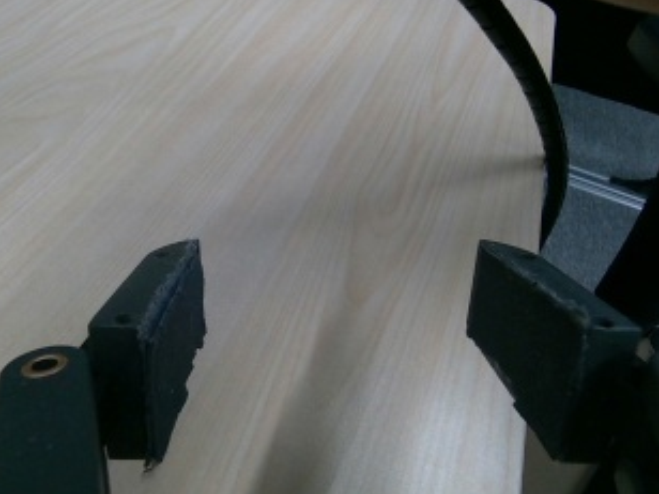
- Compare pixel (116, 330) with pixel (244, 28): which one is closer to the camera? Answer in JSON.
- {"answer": "pixel (116, 330)"}
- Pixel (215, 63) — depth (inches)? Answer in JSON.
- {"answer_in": 11}
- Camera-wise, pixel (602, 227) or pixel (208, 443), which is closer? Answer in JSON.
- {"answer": "pixel (208, 443)"}
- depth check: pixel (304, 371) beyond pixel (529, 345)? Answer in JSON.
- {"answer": true}
